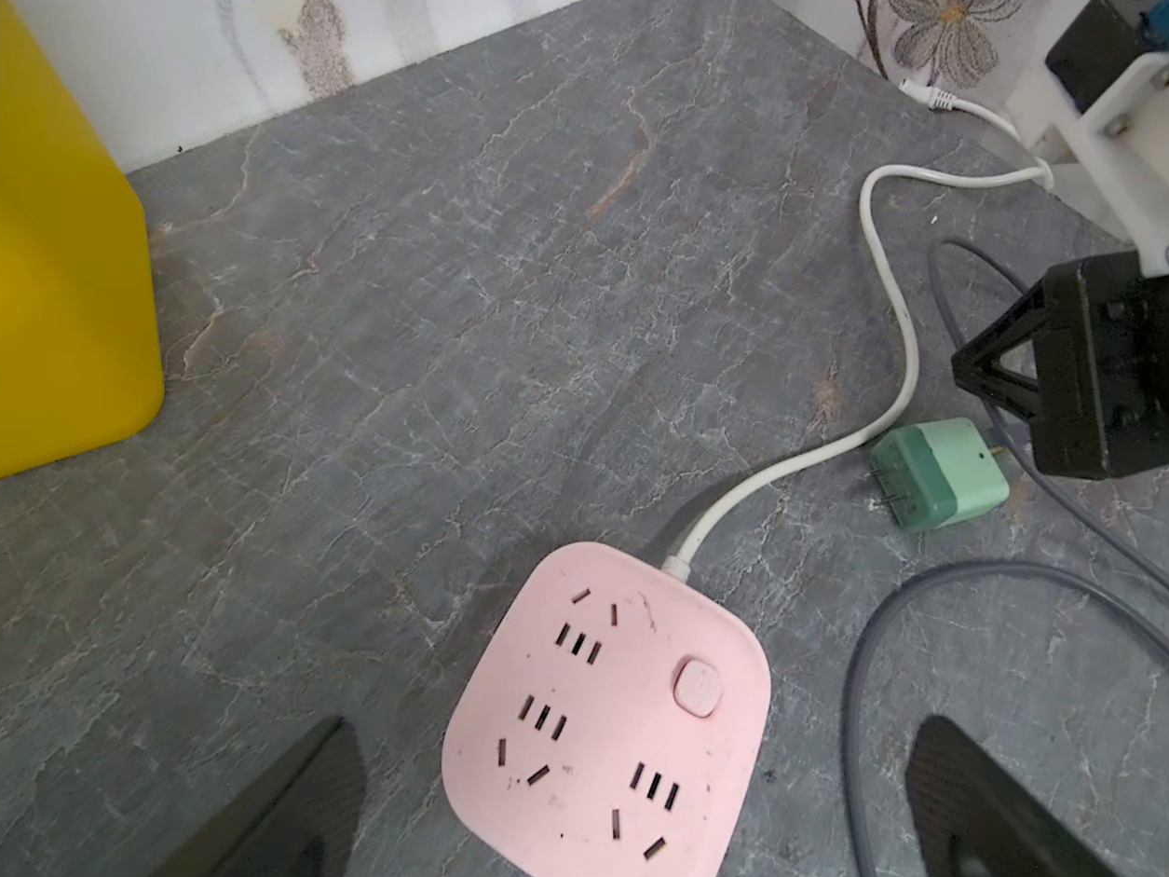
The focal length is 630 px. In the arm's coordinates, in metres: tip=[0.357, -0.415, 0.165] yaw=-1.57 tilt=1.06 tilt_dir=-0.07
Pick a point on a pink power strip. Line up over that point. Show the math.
Pink power strip: pixel (604, 738)
Going straight down, the gripper lands at: (583, 797)
Offset right in the image ~ 0.007 m
Offset up in the image ~ 0.016 m
Image right, in the arm's axes = (cos(yaw), sin(yaw)) = (cos(-1.57), sin(-1.57)) = (0.001, -1.000)
Image up, in the arm's axes = (-sin(yaw), cos(yaw)) = (1.000, 0.001)
Move = offset right * image right + offset up * image up = 0.007 * (0.001, -1.000) + 0.016 * (1.000, 0.001) = (0.016, -0.007) m
Target = tip + move = (0.357, -0.415) + (0.016, -0.007) = (0.373, -0.422) m
Length of the move = sqrt(0.016**2 + (-0.007)**2) = 0.017 m
Lined up before moving (within 0.02 m)? 0.017 < 0.02, so yes
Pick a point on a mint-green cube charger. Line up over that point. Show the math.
Mint-green cube charger: pixel (939, 474)
Going straight down, the gripper lands at: (583, 797)
Offset right in the image ~ 0.149 m
Offset up in the image ~ 0.111 m
Image right, in the arm's axes = (cos(yaw), sin(yaw)) = (cos(-1.57), sin(-1.57)) = (0.001, -1.000)
Image up, in the arm's axes = (-sin(yaw), cos(yaw)) = (1.000, 0.001)
Move = offset right * image right + offset up * image up = 0.149 * (0.001, -1.000) + 0.111 * (1.000, 0.001) = (0.111, -0.149) m
Target = tip + move = (0.357, -0.415) + (0.111, -0.149) = (0.468, -0.564) m
Length of the move = sqrt(0.111**2 + (-0.149)**2) = 0.186 m
Lined up before moving (within 0.02 m)? 0.186 >= 0.02, so no
